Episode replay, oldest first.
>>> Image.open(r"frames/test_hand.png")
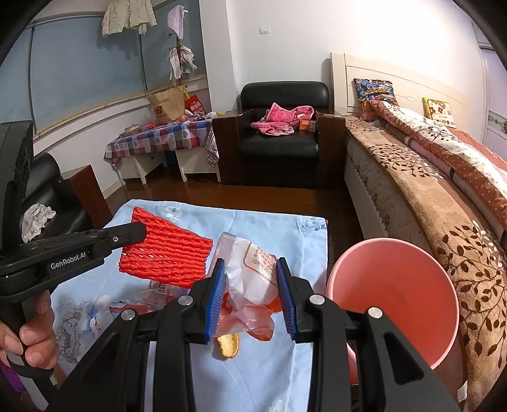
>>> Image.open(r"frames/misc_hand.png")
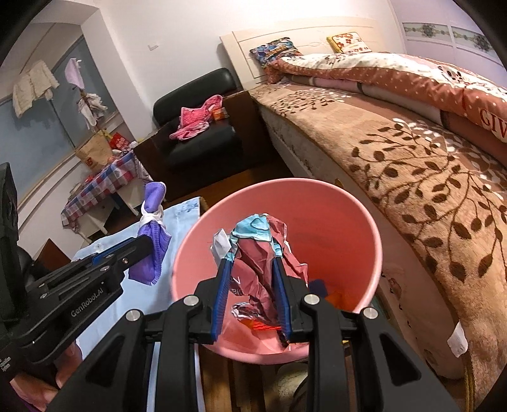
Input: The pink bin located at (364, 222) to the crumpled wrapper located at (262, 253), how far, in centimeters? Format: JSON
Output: {"result_cm": 12.1}
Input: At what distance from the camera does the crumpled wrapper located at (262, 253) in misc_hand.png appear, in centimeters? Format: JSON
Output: {"result_cm": 12.1}
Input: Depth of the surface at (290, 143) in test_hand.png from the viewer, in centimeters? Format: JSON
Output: {"result_cm": 121.9}
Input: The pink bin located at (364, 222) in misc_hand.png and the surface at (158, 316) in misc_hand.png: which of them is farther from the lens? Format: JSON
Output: {"result": "pink bin located at (364, 222) in misc_hand.png"}
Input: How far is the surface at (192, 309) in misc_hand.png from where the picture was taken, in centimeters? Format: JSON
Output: {"result_cm": 7.0}
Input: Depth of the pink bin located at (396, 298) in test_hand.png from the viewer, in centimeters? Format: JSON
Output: {"result_cm": 27.8}
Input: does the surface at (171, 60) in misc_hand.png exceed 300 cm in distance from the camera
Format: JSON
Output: {"result": false}
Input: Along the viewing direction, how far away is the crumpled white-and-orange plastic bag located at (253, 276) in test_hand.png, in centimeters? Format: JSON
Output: {"result_cm": 11.1}
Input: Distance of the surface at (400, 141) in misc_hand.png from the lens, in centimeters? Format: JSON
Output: {"result_cm": 25.1}
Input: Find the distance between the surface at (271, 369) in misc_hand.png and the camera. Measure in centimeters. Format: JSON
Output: {"result_cm": 40.8}
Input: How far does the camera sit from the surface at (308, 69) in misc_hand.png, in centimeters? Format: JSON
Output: {"result_cm": 75.1}
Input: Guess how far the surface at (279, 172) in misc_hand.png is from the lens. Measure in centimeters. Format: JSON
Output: {"result_cm": 122.9}
